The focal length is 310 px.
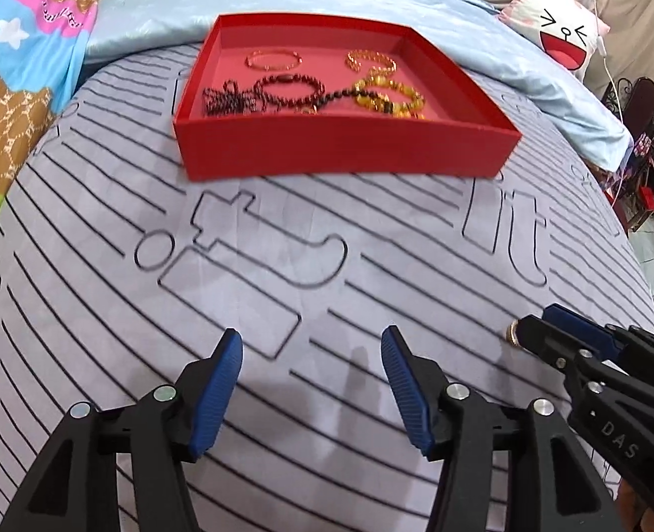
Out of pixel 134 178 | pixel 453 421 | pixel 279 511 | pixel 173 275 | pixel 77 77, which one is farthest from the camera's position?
pixel 77 77

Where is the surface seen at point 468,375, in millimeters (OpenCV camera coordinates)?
(78, 60, 149)

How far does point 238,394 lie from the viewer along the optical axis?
130mm

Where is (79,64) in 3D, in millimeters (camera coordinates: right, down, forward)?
(-317, -257, 232)

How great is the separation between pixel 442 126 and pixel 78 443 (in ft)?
0.740

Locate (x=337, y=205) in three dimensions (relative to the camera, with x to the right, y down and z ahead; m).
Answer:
(0.007, -0.037, 0.188)

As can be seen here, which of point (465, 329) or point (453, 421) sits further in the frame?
point (465, 329)

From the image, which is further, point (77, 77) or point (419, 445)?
point (77, 77)

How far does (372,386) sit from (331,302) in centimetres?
4.8

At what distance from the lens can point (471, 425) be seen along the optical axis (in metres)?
0.064

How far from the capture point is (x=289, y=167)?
0.187 m

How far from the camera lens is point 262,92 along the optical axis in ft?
0.770

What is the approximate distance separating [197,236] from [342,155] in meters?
0.101

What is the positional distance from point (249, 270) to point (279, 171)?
7.0 centimetres

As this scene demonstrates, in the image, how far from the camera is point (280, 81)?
0.256 metres

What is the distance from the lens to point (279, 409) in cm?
12.9

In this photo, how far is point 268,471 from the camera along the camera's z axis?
114mm

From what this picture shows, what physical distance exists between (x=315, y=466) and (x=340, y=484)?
15mm

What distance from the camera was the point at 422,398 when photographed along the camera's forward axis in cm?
7.8

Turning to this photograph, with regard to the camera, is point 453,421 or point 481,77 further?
point 481,77

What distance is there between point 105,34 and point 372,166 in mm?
408

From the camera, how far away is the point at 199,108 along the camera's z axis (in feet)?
0.635

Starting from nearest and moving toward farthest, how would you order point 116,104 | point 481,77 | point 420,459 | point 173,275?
point 420,459 < point 173,275 < point 116,104 < point 481,77
